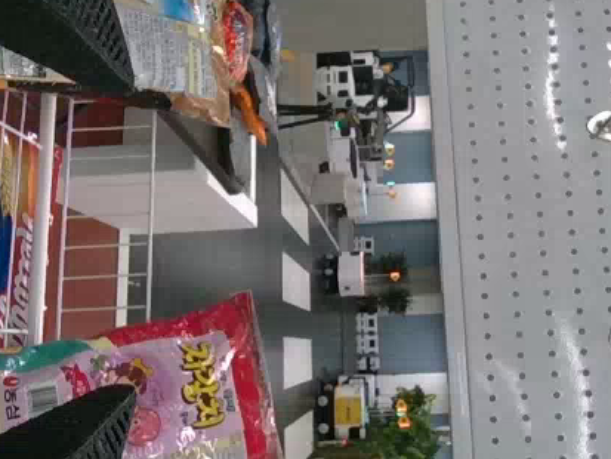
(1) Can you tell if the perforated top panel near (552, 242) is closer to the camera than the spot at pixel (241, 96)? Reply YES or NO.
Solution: YES
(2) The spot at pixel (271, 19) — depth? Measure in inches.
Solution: about 71 in
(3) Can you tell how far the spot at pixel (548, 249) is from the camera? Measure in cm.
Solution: about 46 cm
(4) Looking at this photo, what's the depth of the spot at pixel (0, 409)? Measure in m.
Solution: about 0.40 m
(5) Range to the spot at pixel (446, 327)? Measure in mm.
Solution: about 458 mm
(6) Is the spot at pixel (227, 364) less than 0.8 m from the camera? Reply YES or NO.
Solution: YES
